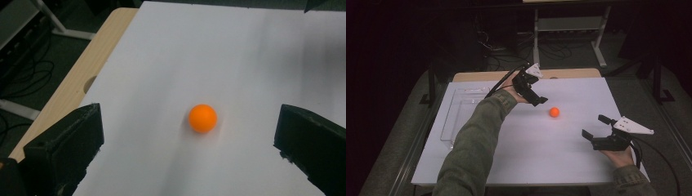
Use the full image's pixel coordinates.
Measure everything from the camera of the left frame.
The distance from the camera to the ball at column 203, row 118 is 9 inches.
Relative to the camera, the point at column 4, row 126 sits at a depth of 46 inches.
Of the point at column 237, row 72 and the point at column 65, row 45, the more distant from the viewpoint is the point at column 65, row 45.
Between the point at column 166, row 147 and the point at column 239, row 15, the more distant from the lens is the point at column 239, row 15.
